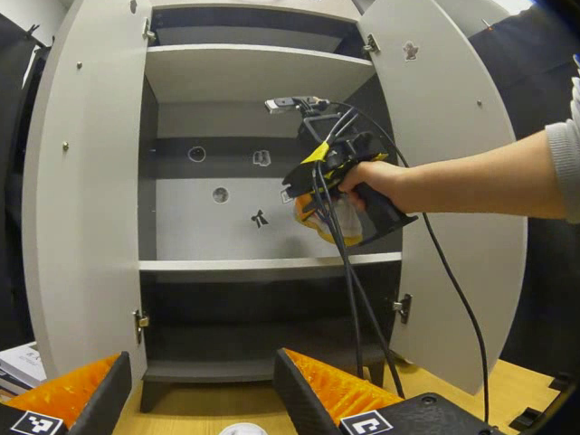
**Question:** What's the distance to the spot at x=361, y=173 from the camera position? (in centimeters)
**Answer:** Close to 34.9 centimeters.

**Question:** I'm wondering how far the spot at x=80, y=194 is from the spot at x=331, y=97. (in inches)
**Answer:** It comes to 25.8 inches.

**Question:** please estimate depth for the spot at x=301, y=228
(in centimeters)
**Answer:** Somewhere near 71.4 centimeters.

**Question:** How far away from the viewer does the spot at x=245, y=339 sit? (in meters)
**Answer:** 0.527 meters.

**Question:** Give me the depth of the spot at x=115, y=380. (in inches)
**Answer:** I'd estimate 3.8 inches.

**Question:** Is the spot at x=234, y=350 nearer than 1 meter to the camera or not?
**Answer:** yes

